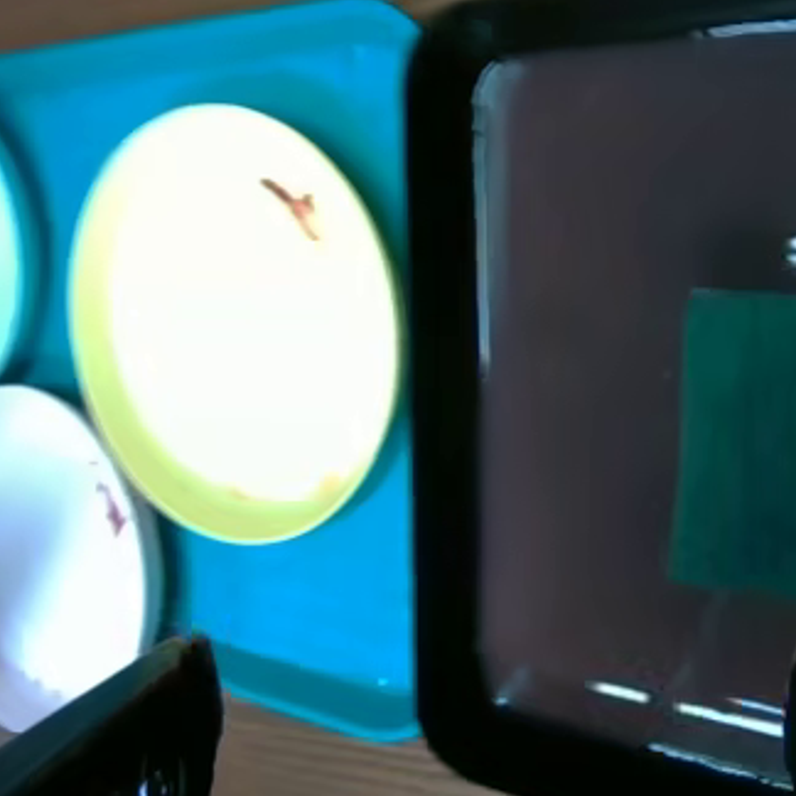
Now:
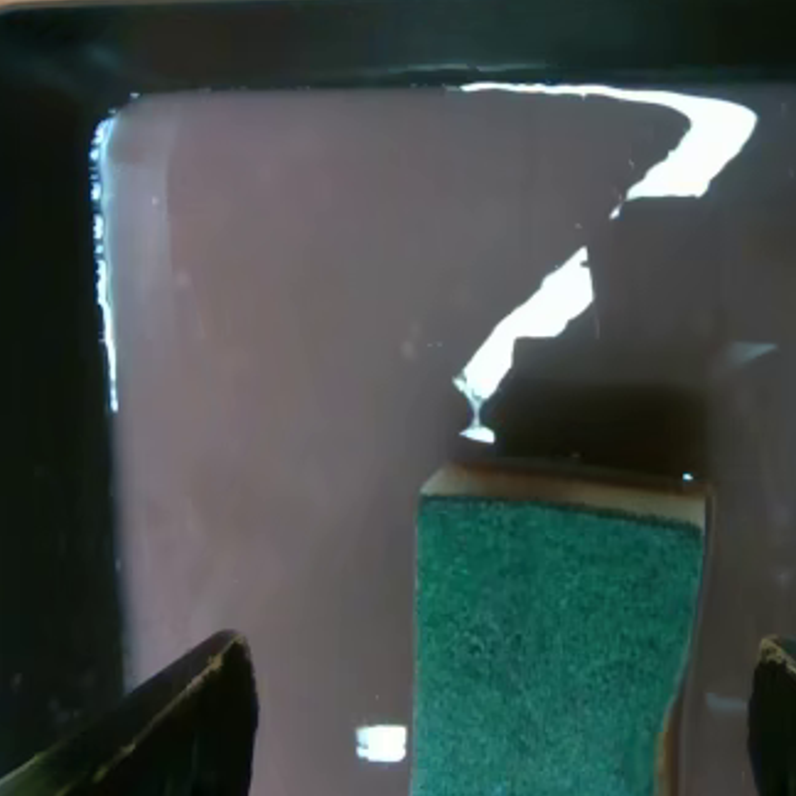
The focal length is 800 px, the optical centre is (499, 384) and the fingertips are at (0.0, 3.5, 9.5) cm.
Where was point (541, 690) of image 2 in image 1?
[766, 423]
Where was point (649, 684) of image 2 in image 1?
out of view
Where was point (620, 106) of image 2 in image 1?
out of view
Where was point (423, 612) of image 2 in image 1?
[688, 372]
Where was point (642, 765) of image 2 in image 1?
out of view
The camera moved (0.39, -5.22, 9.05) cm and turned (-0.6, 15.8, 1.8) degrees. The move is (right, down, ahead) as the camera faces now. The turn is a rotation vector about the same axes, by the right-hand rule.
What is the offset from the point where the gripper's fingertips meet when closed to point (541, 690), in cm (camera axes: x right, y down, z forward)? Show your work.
Same point in image 1: (766, 423)
Lens distortion: small
Without the rotation = (766, 423) rotated by (0.6, -15.8, -1.8) degrees = (537, 408)
Shift in y = 408 - 690 = -282 px
Pixels from centre = 408 - 384 = 24 px
Depth = (focal length * move down - pixels from centre * move ahead) / shift = (800 * (-5.22) - 24 * 9.05) / (-282) = (-4176 - 217.2) / (-282) = -4393.2 / (-282) = 15.6 cm
Right of the camera = (x - centre x) * depth / focal length = (541 - 499) * 15.6 / 800 = 0.8 cm
Down from the camera = (y - centre y) * depth / focal length = (690 - 384) * 15.6 / 800 = 6.0 cm
Offset = (right, down, depth) - fingertips = (0.8, 6.0, 15.6) - (0.0, 3.5, 9.5) = (0.8, 2.5, 6.1) cm
Would the fingertips close on that exact spot? no
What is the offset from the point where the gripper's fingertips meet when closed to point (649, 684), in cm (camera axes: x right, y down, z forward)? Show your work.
Same point in image 1: out of view, so can't triangulate
Depth by eye: about 15.1 cm
Right of the camera = (x - centre x) * depth / focal length = (649 - 499) * 15.1 / 800 = 2.8 cm
Down from the camera = (y - centre y) * depth / focal length = (684 - 384) * 15.1 / 800 = 5.7 cm
Offset = (right, down, depth) - fingertips = (2.8, 5.7, 15.1) - (0.0, 3.5, 9.5) = (2.8, 2.2, 5.6) cm
Would the fingertips close on that exact spot? no
